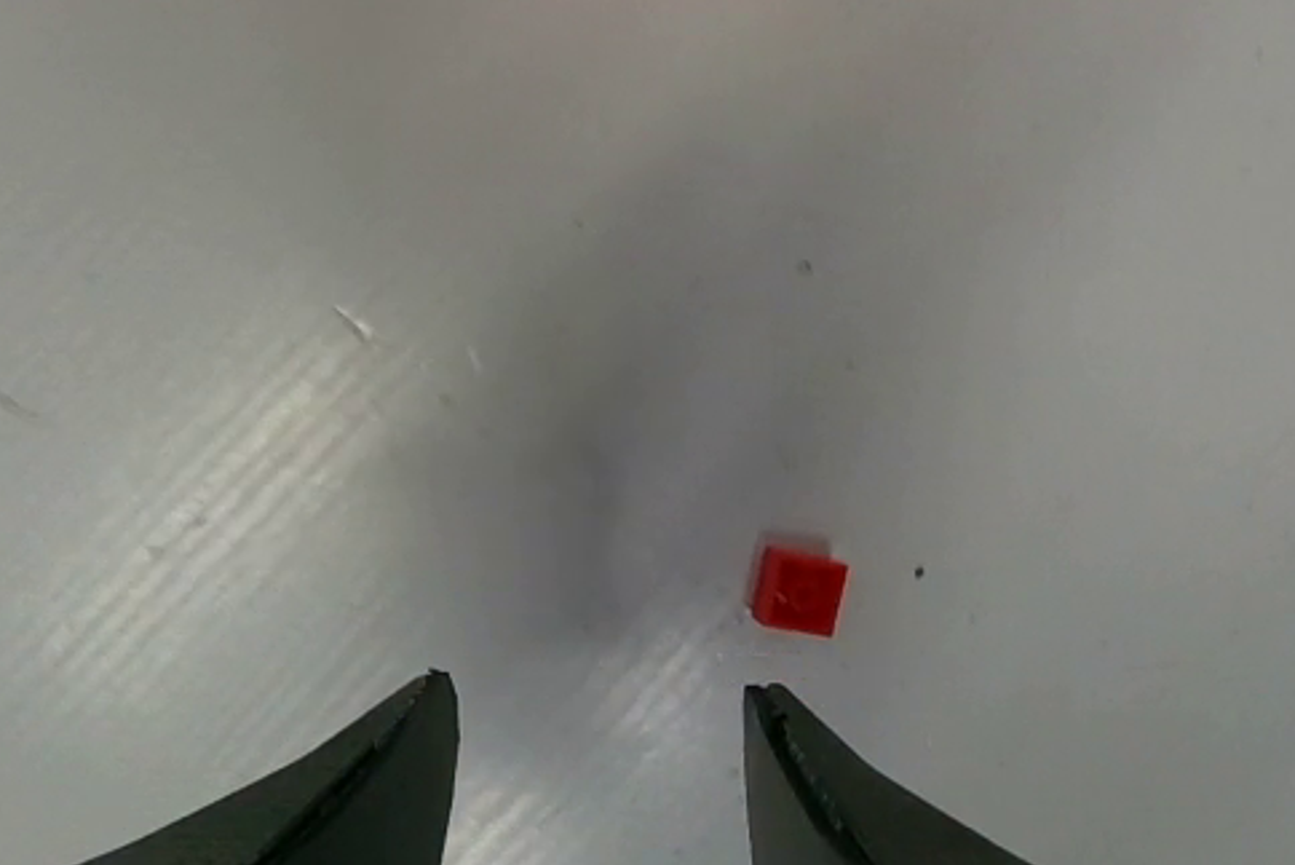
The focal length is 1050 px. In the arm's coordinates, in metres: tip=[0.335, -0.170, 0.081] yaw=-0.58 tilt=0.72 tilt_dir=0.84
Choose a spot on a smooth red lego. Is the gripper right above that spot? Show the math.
Smooth red lego: at (798, 585)
Spot straight below the gripper: (568, 601)
Offset right in the picture ≈ 0.048 m
Offset up in the picture ≈ 0.004 m
Picture right, in the arm's axes = (cos(yaw), sin(yaw)) = (cos(-0.58), sin(-0.58)) = (0.836, -0.548)
Picture up, in the arm's axes = (-sin(yaw), cos(yaw)) = (0.548, 0.836)
Move = offset right × picture right + offset up × picture up = 0.048 × (0.836, -0.548) + 0.004 × (0.548, 0.836) = (0.042, -0.023) m
Goal = tip + move = (0.335, -0.170) + (0.042, -0.023) = (0.377, -0.193) m
Length of the move = √(0.042² + (-0.023)²) = 0.048 m
Lined up (within 0.02 m)? 0.048 ≥ 0.02, so no
